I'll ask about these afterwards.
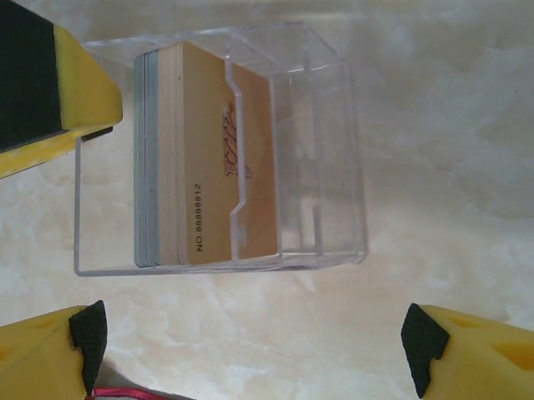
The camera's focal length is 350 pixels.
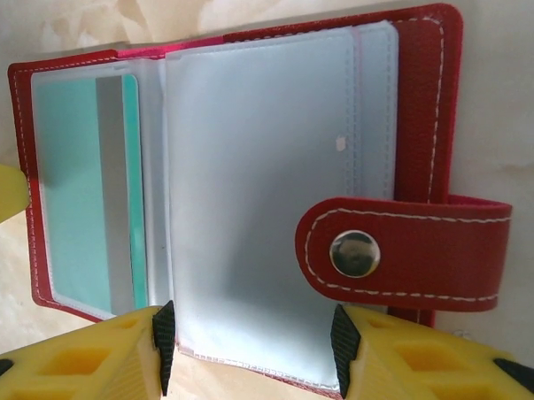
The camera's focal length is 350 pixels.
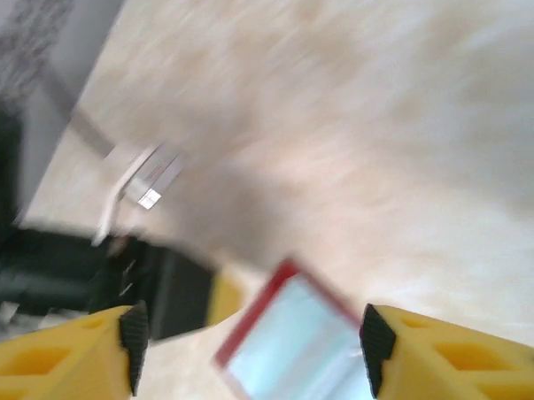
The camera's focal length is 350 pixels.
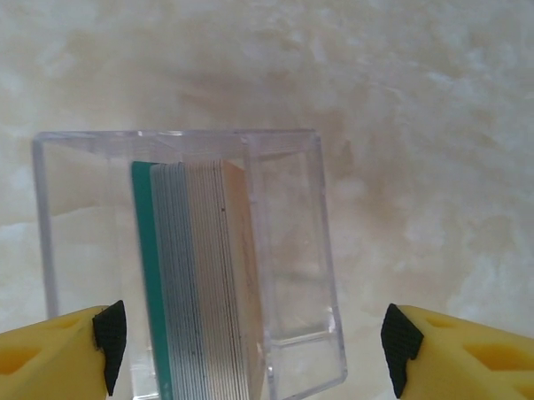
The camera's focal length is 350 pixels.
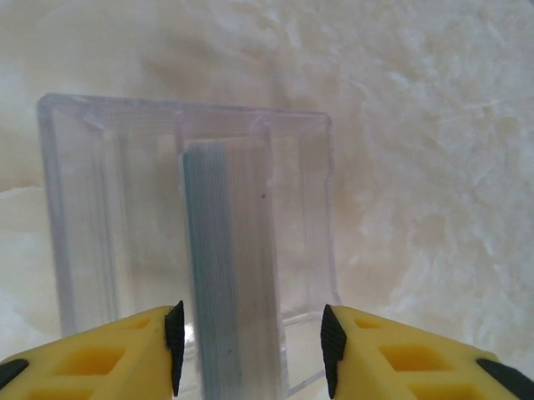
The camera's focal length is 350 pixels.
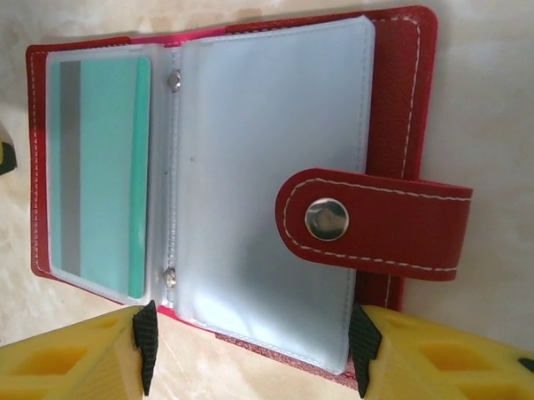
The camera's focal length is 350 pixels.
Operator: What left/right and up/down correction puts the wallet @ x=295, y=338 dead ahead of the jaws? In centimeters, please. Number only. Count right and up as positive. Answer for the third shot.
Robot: [3.1, -12.8]
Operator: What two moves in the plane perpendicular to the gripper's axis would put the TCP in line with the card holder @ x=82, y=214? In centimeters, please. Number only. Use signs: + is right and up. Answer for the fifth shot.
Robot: [-6.8, 0.3]
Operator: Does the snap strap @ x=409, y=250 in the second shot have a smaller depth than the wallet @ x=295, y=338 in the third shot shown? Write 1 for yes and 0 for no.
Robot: 1
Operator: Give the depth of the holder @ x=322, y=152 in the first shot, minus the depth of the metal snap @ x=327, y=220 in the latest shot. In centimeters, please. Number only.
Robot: 9.6
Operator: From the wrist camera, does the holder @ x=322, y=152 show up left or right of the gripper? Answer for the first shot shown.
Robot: right
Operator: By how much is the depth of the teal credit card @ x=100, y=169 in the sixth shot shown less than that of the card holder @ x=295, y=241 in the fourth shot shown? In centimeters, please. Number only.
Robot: 5.3
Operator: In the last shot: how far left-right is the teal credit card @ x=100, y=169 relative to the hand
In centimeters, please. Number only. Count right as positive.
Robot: -5.7
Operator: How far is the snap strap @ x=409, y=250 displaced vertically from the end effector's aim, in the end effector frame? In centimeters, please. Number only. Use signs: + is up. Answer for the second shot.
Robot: 2.9
